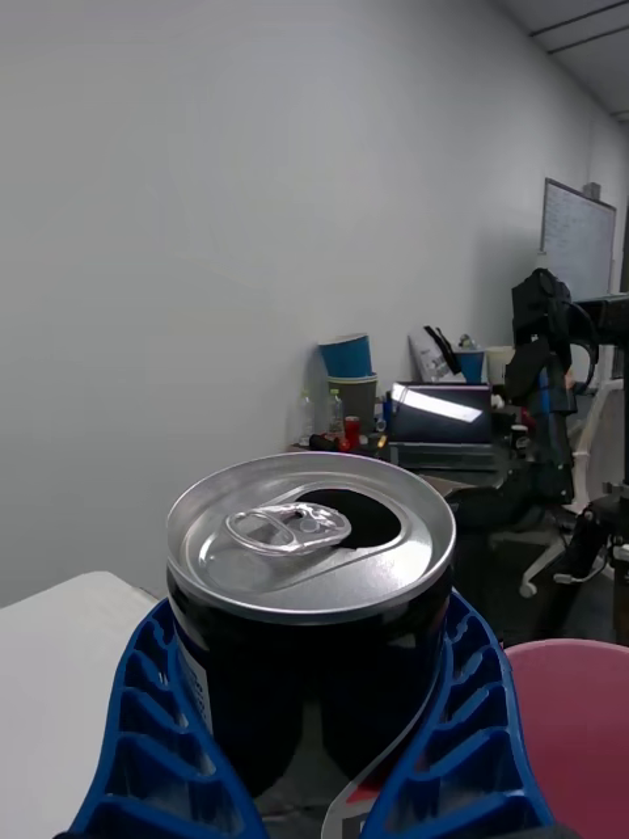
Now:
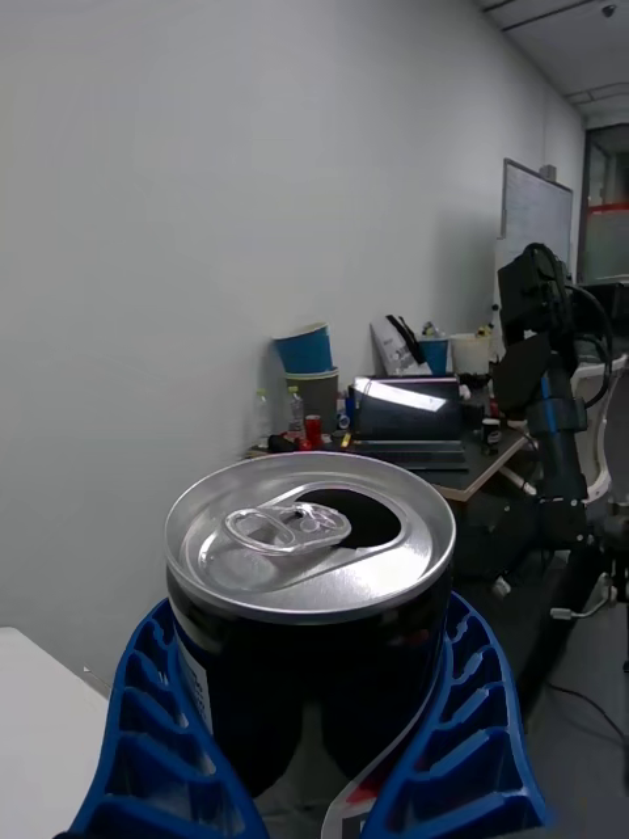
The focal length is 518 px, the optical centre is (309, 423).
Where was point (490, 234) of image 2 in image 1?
[530, 249]
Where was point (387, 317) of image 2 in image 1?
[424, 328]
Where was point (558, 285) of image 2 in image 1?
[557, 301]
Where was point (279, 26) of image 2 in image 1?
[334, 61]
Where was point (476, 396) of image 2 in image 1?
[509, 406]
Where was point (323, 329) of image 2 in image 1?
[363, 338]
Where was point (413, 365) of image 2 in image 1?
[448, 374]
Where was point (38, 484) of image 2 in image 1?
[109, 465]
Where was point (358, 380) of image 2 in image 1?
[395, 386]
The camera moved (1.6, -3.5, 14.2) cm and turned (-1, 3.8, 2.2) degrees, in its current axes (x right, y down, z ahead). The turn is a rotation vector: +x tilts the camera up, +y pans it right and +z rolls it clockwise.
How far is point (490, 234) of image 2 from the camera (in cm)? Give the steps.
Same point in image 1: (530, 249)
Lens distortion: small
Without the rotation = (530, 249) rotated by (1, -3.8, -2.2) degrees = (485, 236)
Shift in x = 485 - 490 = -5 px, too small to triangulate
Estimated depth ≈ 348.0 cm
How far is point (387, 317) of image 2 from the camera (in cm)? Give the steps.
Same point in image 1: (424, 328)
Lens distortion: small
Without the rotation = (424, 328) rotated by (1, -3.8, -2.2) degrees = (385, 316)
Shift in x = 385 - 387 = -2 px, too small to triangulate
Estimated depth ≈ 247.8 cm
